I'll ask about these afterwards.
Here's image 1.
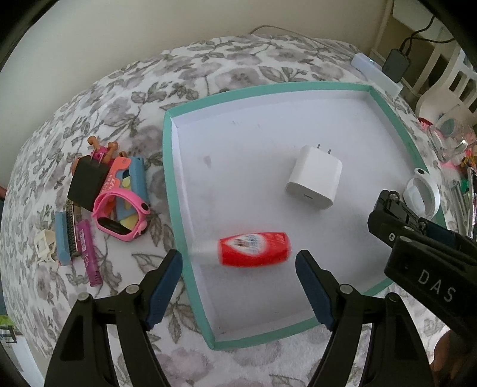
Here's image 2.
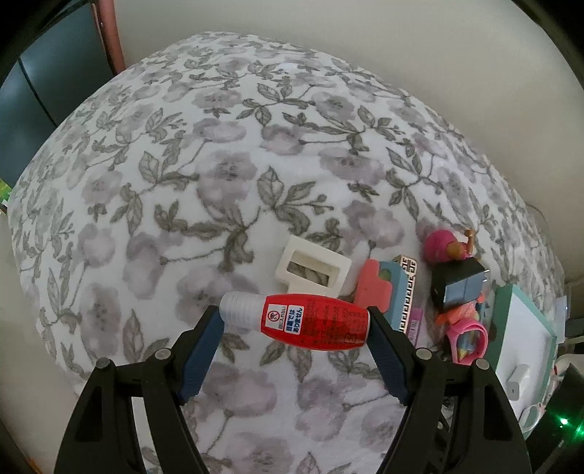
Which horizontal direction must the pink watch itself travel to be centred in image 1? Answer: Right
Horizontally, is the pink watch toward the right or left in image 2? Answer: Right
